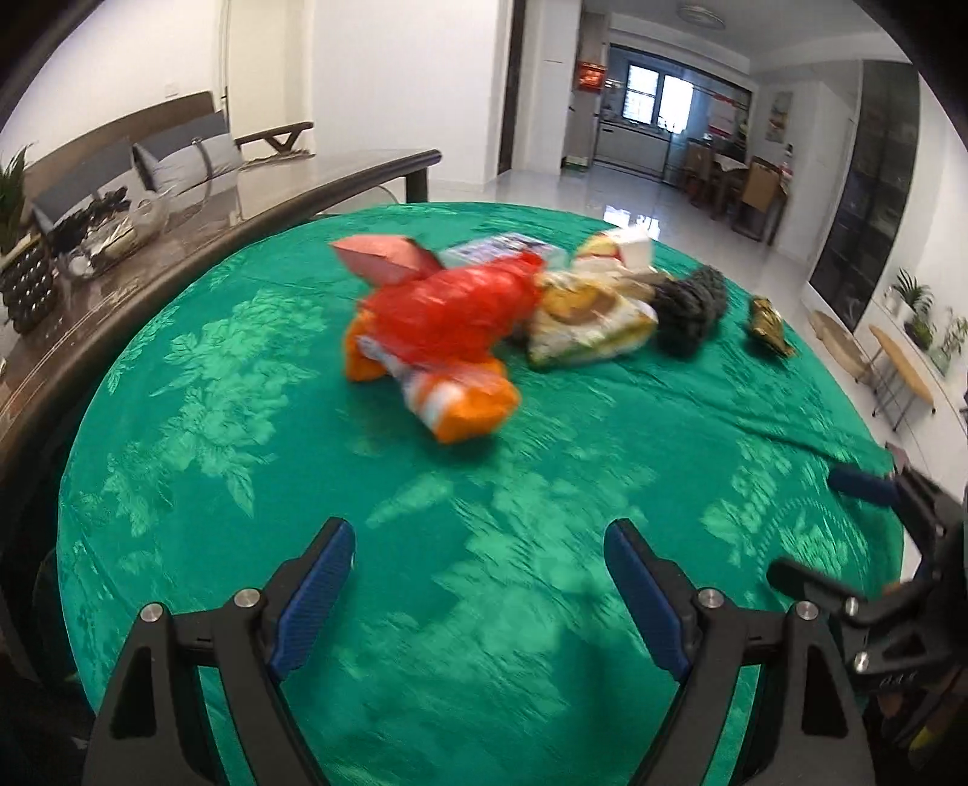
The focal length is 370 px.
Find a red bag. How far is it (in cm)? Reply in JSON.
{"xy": [452, 315], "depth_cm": 13.7}
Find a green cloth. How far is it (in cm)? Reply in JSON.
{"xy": [478, 650], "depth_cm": 10.7}
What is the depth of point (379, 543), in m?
0.132
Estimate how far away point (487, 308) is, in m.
0.145
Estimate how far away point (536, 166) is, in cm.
299.0
